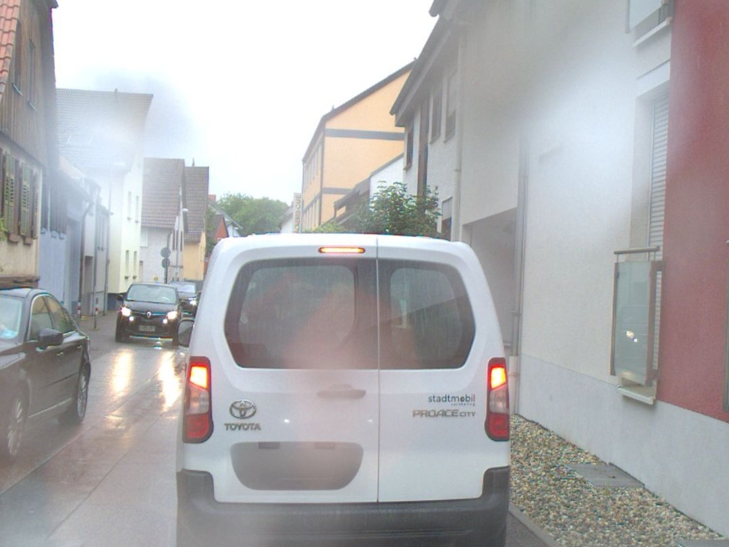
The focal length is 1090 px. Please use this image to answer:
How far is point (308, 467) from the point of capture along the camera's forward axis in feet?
17.7

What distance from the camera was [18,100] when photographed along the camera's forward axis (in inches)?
887

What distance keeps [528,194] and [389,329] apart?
863 cm

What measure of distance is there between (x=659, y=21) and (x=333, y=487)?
570 centimetres

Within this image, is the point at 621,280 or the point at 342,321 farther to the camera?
the point at 621,280

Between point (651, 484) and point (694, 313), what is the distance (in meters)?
1.54

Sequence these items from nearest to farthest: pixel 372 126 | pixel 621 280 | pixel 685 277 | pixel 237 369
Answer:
1. pixel 237 369
2. pixel 685 277
3. pixel 621 280
4. pixel 372 126

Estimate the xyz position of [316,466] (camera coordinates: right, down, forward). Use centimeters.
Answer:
(-24, 92, 545)

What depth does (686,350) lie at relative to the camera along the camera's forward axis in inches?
313

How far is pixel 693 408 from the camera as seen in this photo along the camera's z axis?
776 cm

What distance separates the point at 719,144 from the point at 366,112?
4743 cm

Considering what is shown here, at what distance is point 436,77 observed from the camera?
24.2 meters

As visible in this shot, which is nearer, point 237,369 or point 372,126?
point 237,369

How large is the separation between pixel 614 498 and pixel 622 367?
5.06 feet

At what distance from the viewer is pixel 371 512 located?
17.7 feet

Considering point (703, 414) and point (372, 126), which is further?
point (372, 126)

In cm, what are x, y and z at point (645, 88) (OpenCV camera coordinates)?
(240, -150, 922)

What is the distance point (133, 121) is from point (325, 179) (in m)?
10.9

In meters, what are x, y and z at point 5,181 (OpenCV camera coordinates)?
(-7.12, -1.74, 22.02)

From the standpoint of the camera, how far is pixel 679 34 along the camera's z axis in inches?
329

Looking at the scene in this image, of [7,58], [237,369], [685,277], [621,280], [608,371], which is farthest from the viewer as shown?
[7,58]

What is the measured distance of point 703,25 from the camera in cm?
785

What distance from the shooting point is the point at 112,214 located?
47.6 m
